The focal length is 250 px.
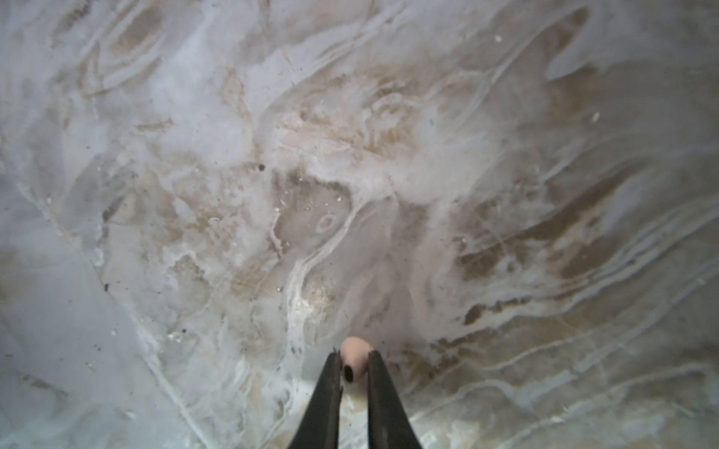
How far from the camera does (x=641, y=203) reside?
8.6 cm

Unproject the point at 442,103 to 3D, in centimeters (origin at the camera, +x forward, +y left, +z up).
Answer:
(9.0, -3.0, 4.1)

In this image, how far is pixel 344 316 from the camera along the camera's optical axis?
0.346ft

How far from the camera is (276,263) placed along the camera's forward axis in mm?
107

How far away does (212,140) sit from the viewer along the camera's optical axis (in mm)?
104

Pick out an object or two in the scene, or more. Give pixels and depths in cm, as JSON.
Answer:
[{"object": "pink earbud", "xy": [353, 347], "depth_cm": 10.4}, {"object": "marbled table", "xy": [350, 155], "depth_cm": 9.7}]

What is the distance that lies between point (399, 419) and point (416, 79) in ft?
0.325

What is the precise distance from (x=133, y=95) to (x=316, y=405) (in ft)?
0.448

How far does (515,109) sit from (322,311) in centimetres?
10.1

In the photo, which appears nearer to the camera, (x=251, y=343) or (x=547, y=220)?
(x=547, y=220)

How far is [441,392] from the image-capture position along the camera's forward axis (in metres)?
0.104

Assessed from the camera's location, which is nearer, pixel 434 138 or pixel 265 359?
pixel 434 138

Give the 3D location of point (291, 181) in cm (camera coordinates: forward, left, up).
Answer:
(10.1, 2.8, 1.6)

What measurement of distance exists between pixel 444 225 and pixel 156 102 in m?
0.129

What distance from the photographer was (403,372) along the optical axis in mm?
105

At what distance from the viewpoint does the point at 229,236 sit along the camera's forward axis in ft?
0.355

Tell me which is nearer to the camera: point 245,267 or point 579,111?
point 579,111

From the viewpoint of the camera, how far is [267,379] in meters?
0.114
